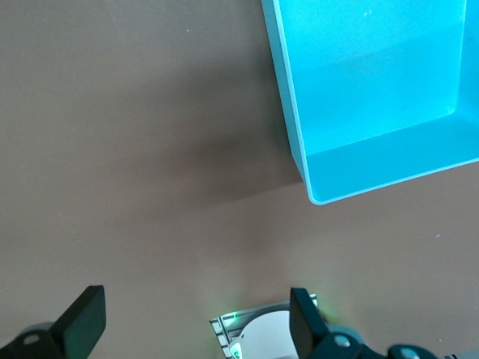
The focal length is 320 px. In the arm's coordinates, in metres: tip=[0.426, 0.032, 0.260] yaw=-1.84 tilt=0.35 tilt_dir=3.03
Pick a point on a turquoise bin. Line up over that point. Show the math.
Turquoise bin: at (296, 140)
Where the gripper would land: (198, 136)
Error right in the picture ≈ 0.101 m
Error up in the picture ≈ 0.022 m
Picture right, in the arm's axes = (cos(yaw), sin(yaw)) = (cos(-1.84), sin(-1.84)) = (-0.266, -0.964)
Picture up, in the arm's axes = (-sin(yaw), cos(yaw)) = (0.964, -0.266)
Move = error right × picture right + error up × picture up = 0.101 × (-0.266, -0.964) + 0.022 × (0.964, -0.266) = (-0.006, -0.103) m
Goal = tip + move = (0.426, 0.032) + (-0.006, -0.103) = (0.420, -0.071) m
Distance to move = √((-0.006)² + (-0.103)²) = 0.103 m
Lined up already (within 0.02 m)? 0.103 ≥ 0.02, so no
